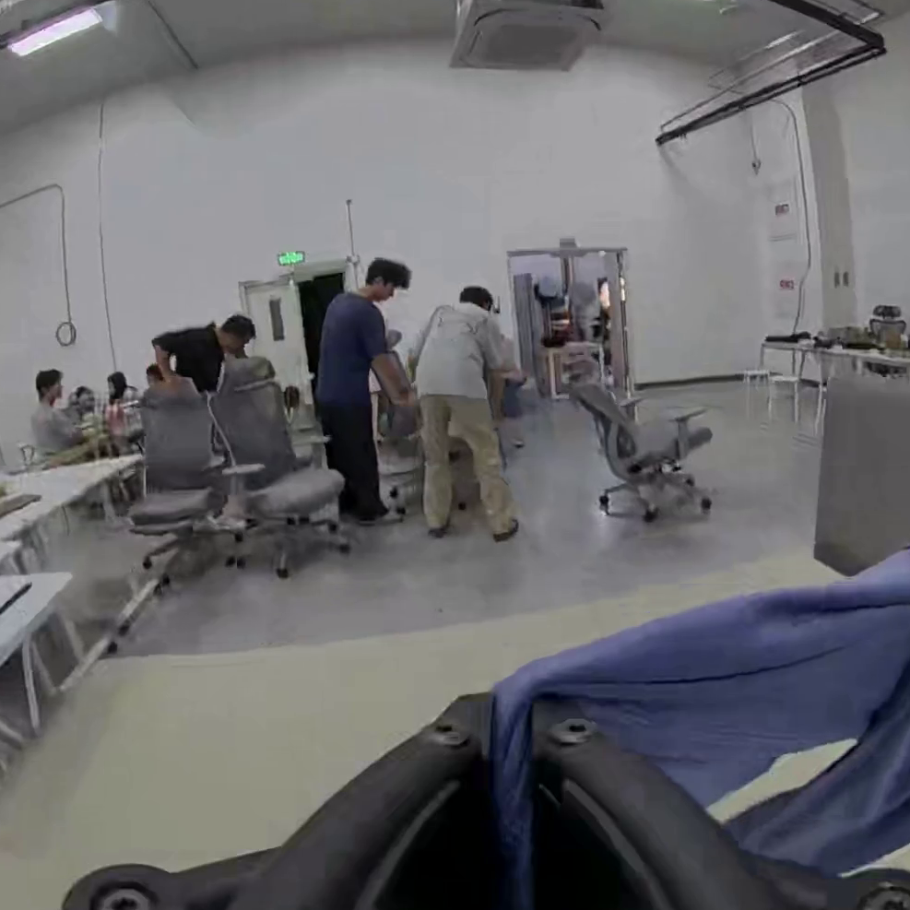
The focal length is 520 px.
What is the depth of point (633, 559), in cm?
249.8
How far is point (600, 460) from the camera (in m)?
4.298
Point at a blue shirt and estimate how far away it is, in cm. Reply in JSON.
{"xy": [351, 335], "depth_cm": 283.4}
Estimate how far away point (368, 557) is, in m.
2.766
